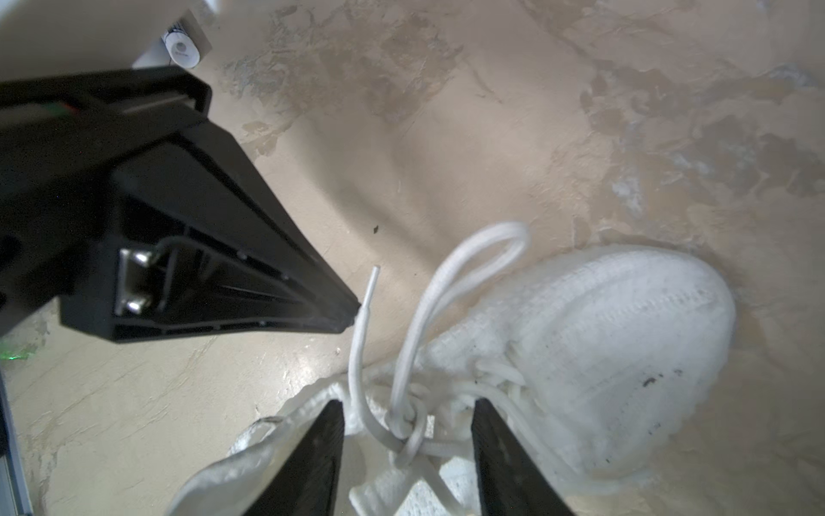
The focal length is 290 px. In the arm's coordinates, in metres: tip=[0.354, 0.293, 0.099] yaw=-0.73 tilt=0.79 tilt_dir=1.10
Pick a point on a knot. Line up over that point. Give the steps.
Knot: at (408, 419)
Spot straight below the gripper: (416, 409)
Error right in the image ≈ -0.003 m
Error up in the image ≈ -0.004 m
Image right, in the arm's axes = (cos(yaw), sin(yaw)) = (cos(-0.73), sin(-0.73)) = (0.745, -0.667)
Image up, in the arm's axes = (-sin(yaw), cos(yaw)) = (0.667, 0.745)
Move = error right * image right + error up * image up = -0.003 * (0.745, -0.667) + (-0.004) * (0.667, 0.745) = (-0.005, -0.001) m
Goal = tip + move = (0.354, 0.293) + (-0.005, -0.001) = (0.349, 0.292) m
Distance to move = sqrt((-0.005)^2 + (-0.001)^2) = 0.005 m
Lined up to begin with (within 0.02 m)? 0.005 < 0.02, so yes
